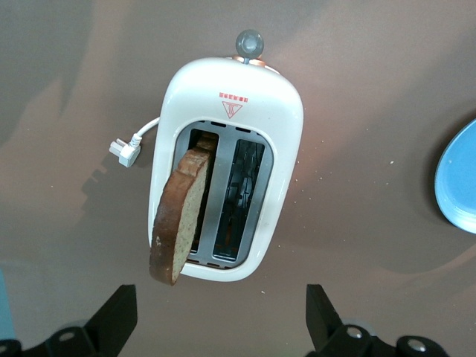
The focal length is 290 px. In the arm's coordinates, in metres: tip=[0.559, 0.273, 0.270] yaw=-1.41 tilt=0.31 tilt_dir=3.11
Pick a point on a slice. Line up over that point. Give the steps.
Slice: at (175, 223)
Where the gripper would land: (237, 196)
Error right in the image ≈ -0.039 m
Error up in the image ≈ 0.013 m (measured parallel to the ground, though from here the point appears below the landing spot)
Image right, in the arm's axes = (cos(yaw), sin(yaw)) = (cos(-1.41), sin(-1.41)) = (0.160, -0.987)
Image up, in the arm's axes = (-sin(yaw), cos(yaw)) = (0.987, 0.160)
Move = error right · image right + error up · image up = -0.039 · (0.160, -0.987) + 0.013 · (0.987, 0.160) = (0.007, 0.041) m
New position = tip + move = (0.559, 0.273) + (0.007, 0.041) = (0.566, 0.314) m
Distance to move = √(0.007² + 0.041²) = 0.042 m
Already lined up (within 0.02 m)? 0.042 ≥ 0.02, so no
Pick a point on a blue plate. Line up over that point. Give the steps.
Blue plate: at (455, 180)
Where the gripper would land: (237, 196)
Error right in the image ≈ 0.307 m
Error up in the image ≈ -0.044 m (measured parallel to the ground, though from here the point appears above the landing spot)
Image right, in the arm's axes = (cos(yaw), sin(yaw)) = (cos(-1.41), sin(-1.41)) = (0.160, -0.987)
Image up, in the arm's axes = (-sin(yaw), cos(yaw)) = (0.987, 0.160)
Move = error right · image right + error up · image up = 0.307 · (0.160, -0.987) + (-0.044) · (0.987, 0.160) = (0.006, -0.310) m
New position = tip + move = (0.559, 0.273) + (0.006, -0.310) = (0.565, -0.037) m
Distance to move = √(0.006² + (-0.310)²) = 0.310 m
Already lined up (within 0.02 m)? 0.310 ≥ 0.02, so no
